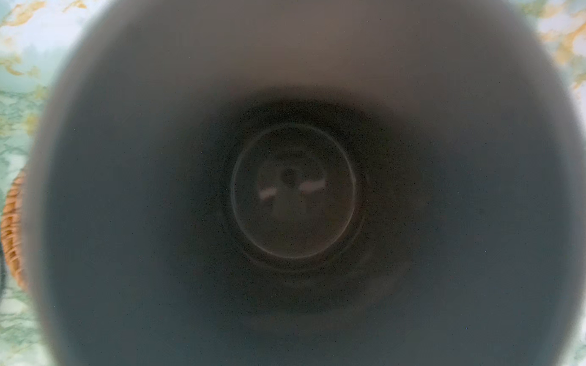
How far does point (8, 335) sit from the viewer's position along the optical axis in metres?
0.166

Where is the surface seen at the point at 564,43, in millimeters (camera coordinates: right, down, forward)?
(184, -89, 192)

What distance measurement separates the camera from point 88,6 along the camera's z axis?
0.178 meters

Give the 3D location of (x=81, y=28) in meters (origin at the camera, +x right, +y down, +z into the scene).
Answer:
(-0.132, -0.091, 0.177)

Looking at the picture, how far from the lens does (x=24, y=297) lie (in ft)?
0.550

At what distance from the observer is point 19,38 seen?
0.575 ft

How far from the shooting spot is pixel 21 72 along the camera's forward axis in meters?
0.174

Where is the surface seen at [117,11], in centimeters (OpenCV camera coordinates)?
(-2.9, -2.7, 4.7)

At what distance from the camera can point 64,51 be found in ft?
0.578

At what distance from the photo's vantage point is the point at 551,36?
0.628 feet

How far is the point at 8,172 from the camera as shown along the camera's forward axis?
17.1cm

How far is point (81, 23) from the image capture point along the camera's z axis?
0.177 meters

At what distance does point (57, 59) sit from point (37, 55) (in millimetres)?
12
